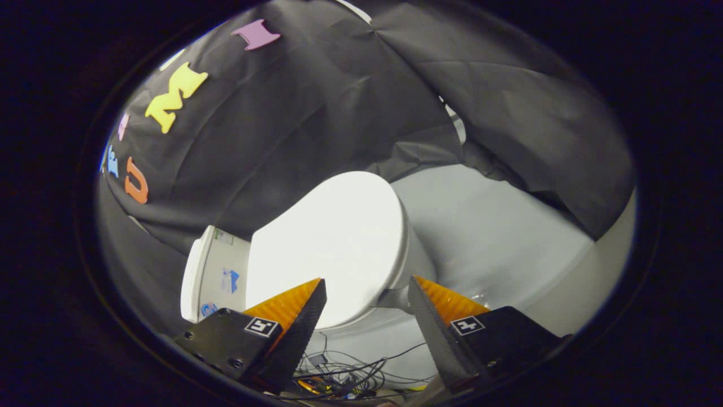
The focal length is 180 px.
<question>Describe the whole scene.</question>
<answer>A white toilet with a closed lid stands on a pale surface, with black sheeting hung behind it and colourful letters along the sheeting at the left. Two black and orange gripper fingers with square markers reach in from the bottom. A tangle of dark cables lies between the fingers near the bottom edge.</answer>
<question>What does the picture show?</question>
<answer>A wide-angle view past two gripper fingers shows a white toilet with its lid closed, in front of black sheeting with colourful letters on it.</answer>
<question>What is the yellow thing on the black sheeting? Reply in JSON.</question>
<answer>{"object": "letter M"}</answer>
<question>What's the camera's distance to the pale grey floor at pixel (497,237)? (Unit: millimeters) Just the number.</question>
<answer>468</answer>
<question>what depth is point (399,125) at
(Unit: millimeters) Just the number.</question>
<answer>813</answer>
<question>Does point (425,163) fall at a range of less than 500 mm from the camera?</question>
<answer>no</answer>
